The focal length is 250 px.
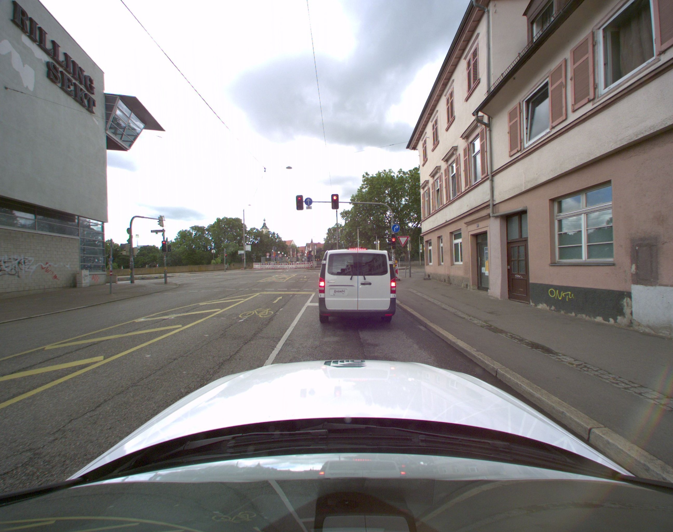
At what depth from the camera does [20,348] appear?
481cm

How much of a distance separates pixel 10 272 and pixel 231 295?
38.6ft

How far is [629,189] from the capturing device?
16.7ft

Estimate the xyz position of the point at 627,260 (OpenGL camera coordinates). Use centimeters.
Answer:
(589, 8, -518)

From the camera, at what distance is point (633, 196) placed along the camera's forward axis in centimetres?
506

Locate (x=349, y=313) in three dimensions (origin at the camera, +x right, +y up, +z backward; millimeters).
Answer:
(185, -1093, -5670)

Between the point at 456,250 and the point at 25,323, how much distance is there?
17551mm

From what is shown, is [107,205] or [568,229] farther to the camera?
[107,205]

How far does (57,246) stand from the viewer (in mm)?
15529

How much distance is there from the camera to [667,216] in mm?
4519

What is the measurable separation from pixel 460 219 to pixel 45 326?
1562 centimetres

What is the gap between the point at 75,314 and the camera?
28.3 ft

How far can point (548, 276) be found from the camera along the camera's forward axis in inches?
282

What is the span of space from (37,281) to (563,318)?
78.5 ft

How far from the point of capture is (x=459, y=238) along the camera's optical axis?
13.4 m

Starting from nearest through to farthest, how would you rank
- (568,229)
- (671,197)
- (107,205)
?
(671,197) < (568,229) < (107,205)

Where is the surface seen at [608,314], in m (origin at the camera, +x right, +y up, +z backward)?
(5.91, -1.10, -5.57)

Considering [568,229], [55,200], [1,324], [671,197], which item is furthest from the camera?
[55,200]

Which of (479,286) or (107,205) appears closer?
(479,286)

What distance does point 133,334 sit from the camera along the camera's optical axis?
18.2ft

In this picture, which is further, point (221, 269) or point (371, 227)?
point (221, 269)

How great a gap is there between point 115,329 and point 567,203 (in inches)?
470

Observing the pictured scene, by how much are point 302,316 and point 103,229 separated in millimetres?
23220
